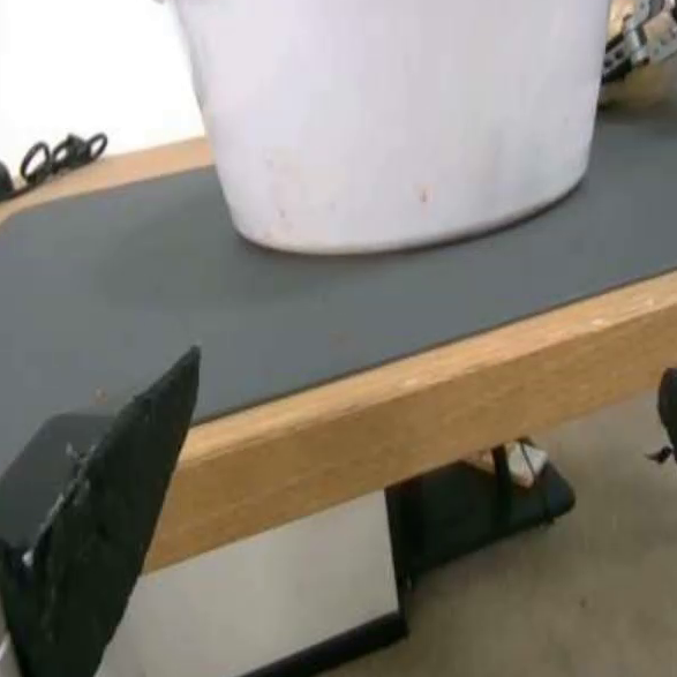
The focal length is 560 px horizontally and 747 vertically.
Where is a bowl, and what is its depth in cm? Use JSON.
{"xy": [407, 102], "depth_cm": 21.9}
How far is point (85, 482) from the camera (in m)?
0.087
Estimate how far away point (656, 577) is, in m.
1.142
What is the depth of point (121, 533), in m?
0.096
